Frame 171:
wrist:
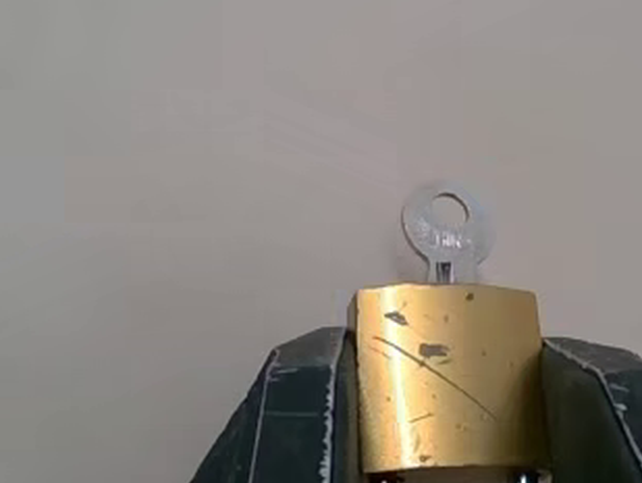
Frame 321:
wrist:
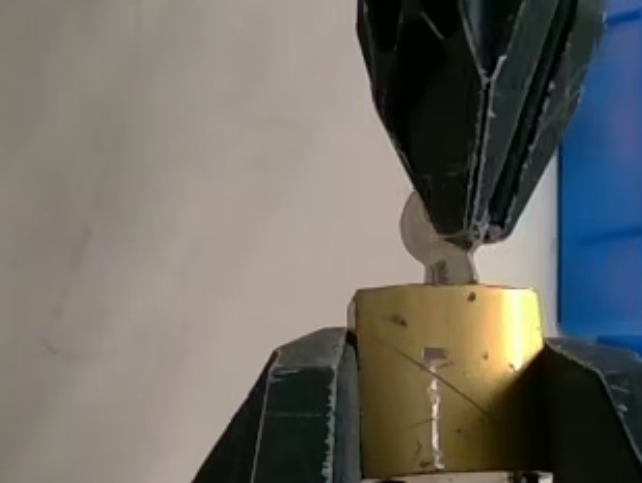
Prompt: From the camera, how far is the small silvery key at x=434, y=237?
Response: The small silvery key at x=434, y=237 sits about 10.8 centimetres away.

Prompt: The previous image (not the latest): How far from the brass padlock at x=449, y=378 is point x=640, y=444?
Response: 2.9 centimetres or so.

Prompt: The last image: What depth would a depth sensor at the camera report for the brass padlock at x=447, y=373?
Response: It's roughly 9.6 centimetres from the lens.

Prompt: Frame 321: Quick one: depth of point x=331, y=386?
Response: Roughly 8.3 centimetres from the viewpoint.

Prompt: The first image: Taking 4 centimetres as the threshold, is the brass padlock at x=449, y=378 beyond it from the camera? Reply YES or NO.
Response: YES.

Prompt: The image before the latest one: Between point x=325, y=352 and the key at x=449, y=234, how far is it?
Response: Straight line: 4.0 centimetres.

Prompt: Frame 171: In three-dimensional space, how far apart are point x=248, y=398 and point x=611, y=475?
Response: 3.4 centimetres

